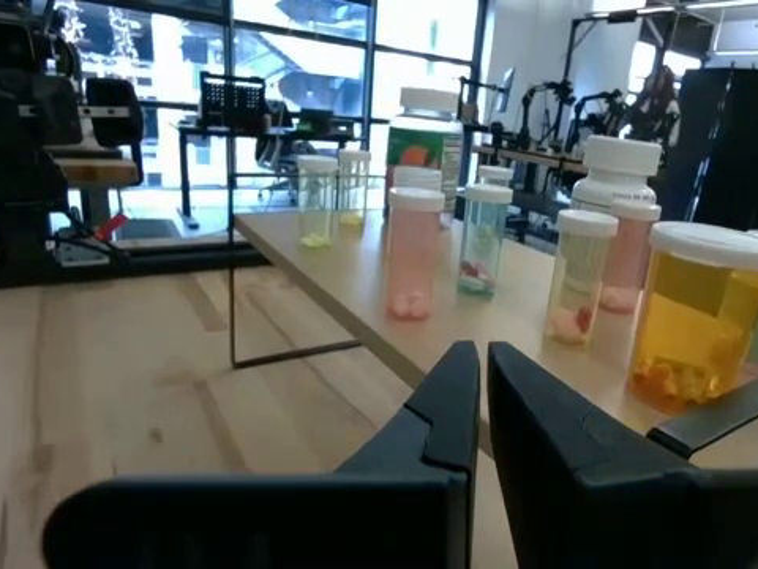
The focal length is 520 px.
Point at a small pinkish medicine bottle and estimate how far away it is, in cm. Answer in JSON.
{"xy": [417, 204], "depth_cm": 23.0}
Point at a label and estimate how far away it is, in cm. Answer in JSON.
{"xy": [424, 149], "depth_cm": 41.4}
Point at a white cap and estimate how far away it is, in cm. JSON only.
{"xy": [716, 245], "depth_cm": 16.8}
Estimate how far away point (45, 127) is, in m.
0.448
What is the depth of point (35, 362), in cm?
44.4
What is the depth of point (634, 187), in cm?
30.0
